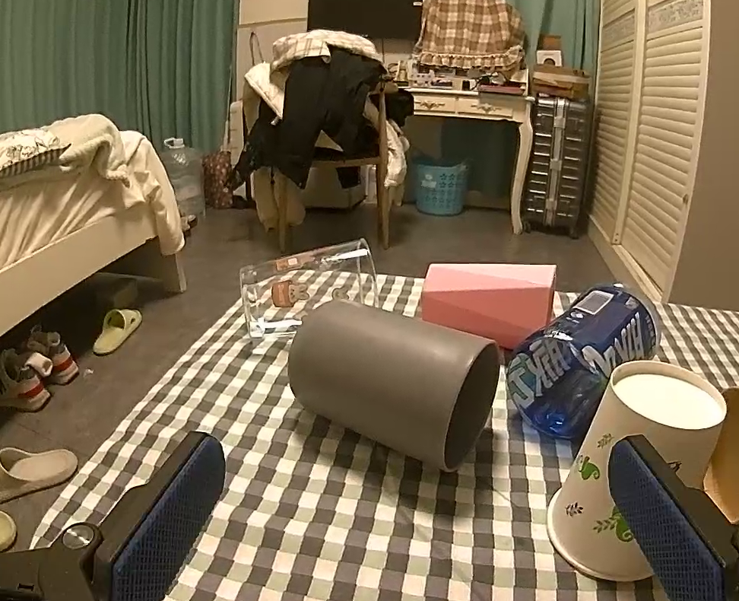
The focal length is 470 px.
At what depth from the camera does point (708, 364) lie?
1.025ft

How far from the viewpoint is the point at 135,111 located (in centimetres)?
308.1

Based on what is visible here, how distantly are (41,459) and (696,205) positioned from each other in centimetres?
175.2

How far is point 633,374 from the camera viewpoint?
177 mm

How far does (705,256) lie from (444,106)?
1.478 metres

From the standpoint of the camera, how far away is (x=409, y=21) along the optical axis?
235.3cm

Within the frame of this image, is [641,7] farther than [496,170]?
No

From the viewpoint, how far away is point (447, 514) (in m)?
0.207

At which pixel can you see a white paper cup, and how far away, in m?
[590, 501], 0.165 m

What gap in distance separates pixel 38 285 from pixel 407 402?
117.4 cm

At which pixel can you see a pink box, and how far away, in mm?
[486, 301], 327 mm

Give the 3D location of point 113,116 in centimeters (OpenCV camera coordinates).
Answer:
(-190.8, -133.1, 288.5)

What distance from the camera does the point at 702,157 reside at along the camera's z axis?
3.206 ft

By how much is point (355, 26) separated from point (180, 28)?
4.543ft

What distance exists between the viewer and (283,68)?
1558 mm

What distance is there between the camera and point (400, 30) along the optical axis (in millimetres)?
2392

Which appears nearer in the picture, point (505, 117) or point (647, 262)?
point (647, 262)

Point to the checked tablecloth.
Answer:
[357,583]

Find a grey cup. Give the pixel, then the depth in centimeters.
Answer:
(395, 381), 21.7 centimeters

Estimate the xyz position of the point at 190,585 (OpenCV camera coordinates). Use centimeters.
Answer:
(-8.0, 12.1, 16.4)

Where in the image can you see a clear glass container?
(312, 294)

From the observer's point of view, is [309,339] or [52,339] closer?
[309,339]
